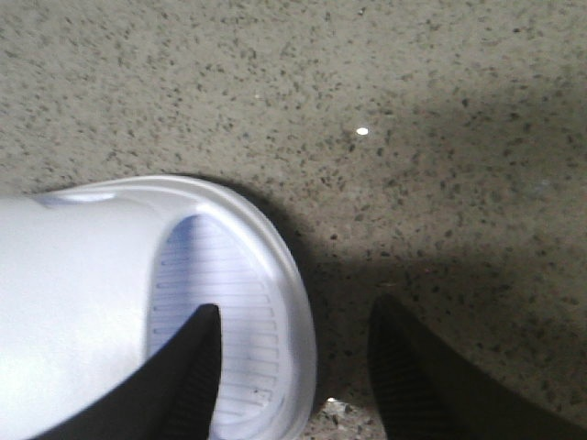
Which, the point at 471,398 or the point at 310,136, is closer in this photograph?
the point at 471,398

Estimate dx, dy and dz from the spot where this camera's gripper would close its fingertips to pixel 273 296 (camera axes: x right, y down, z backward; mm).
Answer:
(-8, -4, -26)

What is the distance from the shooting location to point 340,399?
0.158m

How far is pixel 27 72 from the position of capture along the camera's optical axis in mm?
224

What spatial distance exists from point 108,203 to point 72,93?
3.38 inches

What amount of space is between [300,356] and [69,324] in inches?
2.81

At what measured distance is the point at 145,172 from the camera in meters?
0.196

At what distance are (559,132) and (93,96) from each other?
193 millimetres

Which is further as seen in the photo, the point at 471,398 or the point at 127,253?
the point at 127,253

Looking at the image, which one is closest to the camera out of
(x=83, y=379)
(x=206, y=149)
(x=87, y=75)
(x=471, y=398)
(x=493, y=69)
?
(x=471, y=398)

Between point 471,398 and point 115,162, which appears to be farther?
point 115,162

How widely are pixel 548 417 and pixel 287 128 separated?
13.6 cm

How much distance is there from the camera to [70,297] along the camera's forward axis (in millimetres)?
141

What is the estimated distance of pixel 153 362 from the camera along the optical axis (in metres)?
0.085

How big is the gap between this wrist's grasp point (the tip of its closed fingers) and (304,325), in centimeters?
2.5

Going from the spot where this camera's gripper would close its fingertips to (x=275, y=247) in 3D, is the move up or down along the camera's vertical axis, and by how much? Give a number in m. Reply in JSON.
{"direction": "up", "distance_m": 0.019}

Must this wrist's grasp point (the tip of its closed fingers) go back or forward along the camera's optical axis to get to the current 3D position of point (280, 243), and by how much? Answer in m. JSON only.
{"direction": "forward", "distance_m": 0.033}

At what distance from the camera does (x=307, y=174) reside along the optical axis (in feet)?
0.569

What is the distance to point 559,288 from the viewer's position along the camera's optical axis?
143 millimetres

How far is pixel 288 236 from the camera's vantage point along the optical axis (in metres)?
0.173

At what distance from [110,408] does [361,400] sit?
10.6 cm

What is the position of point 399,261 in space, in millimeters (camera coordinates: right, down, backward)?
(36, 18, -159)

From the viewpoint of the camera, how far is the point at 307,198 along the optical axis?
17.2 centimetres

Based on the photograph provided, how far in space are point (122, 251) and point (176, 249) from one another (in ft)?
0.060

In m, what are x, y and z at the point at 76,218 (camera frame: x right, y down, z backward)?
(-0.075, 0.003, -0.153)

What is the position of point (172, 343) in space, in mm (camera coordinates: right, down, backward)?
(-25, 27, -91)

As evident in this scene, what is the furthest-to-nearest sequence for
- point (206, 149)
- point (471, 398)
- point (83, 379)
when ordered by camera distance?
point (206, 149)
point (83, 379)
point (471, 398)
